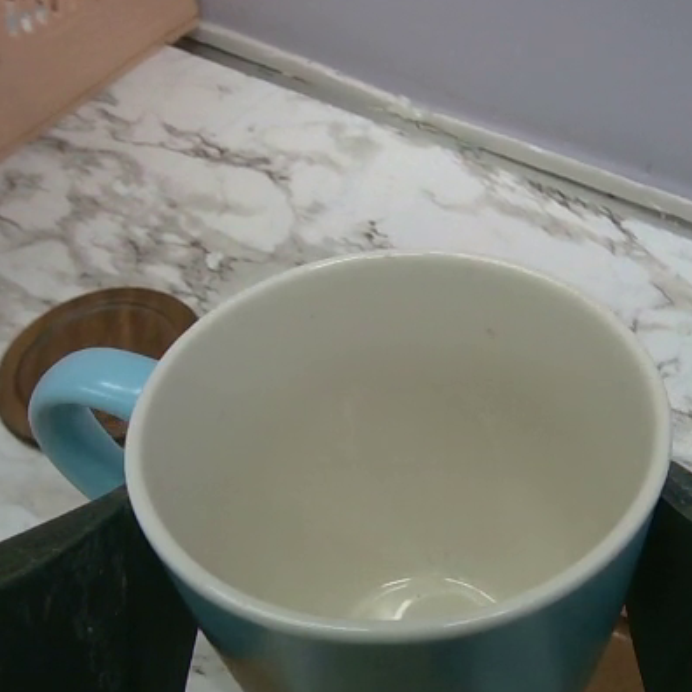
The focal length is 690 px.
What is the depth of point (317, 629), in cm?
7.8
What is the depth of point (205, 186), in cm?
38.5
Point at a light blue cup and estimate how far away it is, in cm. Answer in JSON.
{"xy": [395, 462], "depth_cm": 15.6}
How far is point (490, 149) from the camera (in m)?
0.410
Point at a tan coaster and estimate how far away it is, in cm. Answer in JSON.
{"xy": [135, 320], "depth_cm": 31.4}
